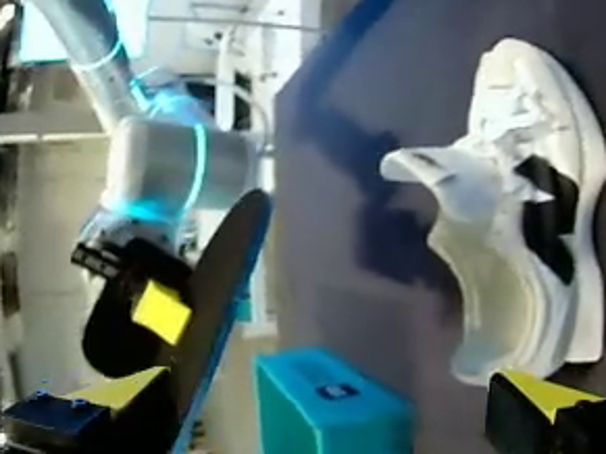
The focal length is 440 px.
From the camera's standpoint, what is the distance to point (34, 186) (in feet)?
19.052

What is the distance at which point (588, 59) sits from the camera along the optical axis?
0.947 ft

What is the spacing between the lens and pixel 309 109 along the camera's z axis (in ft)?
3.092

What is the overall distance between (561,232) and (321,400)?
0.439 m

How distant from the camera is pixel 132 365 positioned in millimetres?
325

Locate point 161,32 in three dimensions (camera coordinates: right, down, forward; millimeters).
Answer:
(-1371, -1826, 3745)

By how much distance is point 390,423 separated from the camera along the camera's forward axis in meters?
0.547

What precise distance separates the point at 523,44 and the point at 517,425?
0.329 metres

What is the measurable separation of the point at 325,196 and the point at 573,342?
23.75 inches

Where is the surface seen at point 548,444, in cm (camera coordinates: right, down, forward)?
(4.9, 4.5, 7.2)

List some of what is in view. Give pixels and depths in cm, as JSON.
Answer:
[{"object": "shoe", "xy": [515, 223], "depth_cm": 27.9}]

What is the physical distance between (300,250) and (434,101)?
56.0 cm

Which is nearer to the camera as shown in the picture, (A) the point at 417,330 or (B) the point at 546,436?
(B) the point at 546,436

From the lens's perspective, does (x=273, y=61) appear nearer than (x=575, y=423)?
No

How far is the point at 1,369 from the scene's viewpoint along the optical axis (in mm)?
5684

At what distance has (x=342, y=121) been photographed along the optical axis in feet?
2.515

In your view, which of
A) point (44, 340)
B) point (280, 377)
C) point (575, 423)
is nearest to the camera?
point (575, 423)

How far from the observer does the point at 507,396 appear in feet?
0.309
